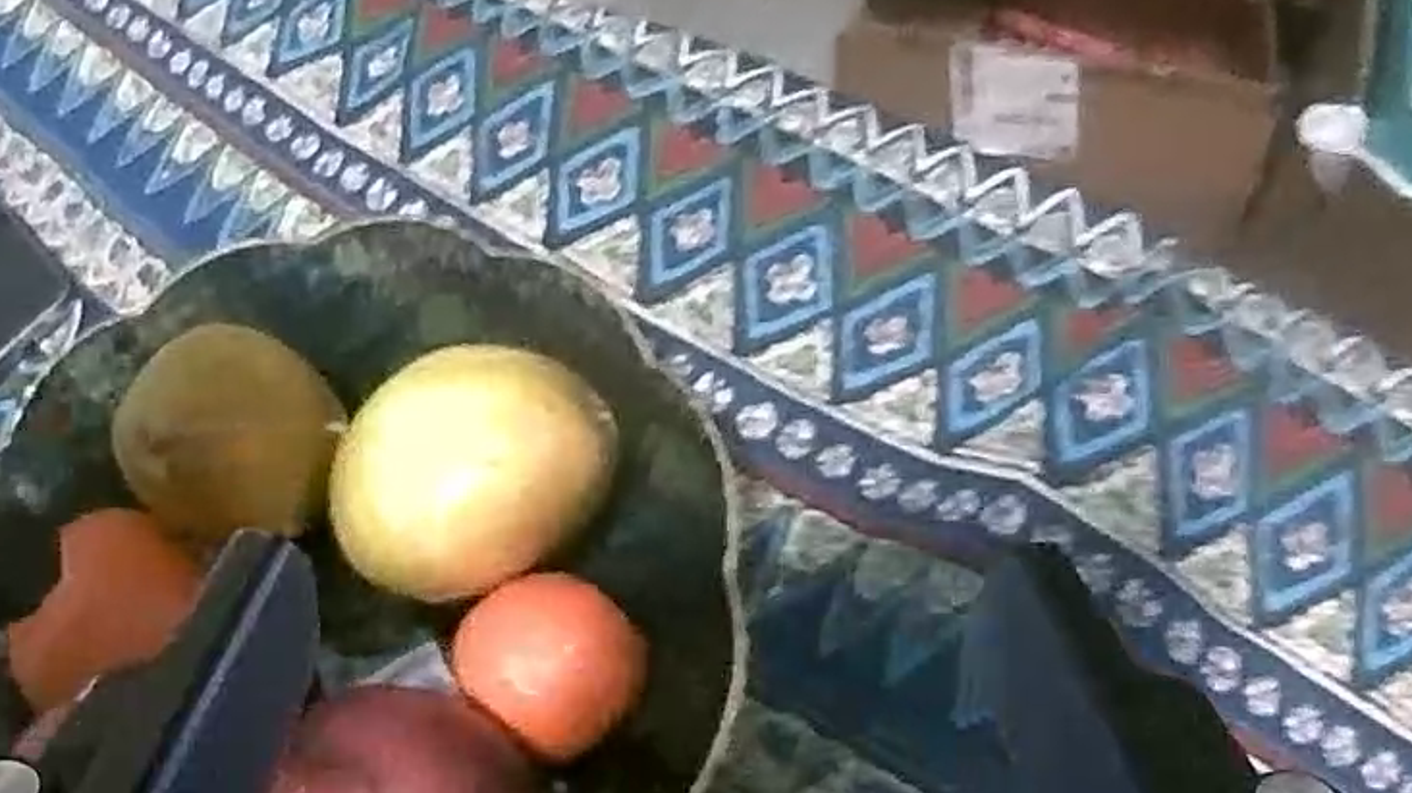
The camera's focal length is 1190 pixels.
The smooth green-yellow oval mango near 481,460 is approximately 3.0 inches in width.
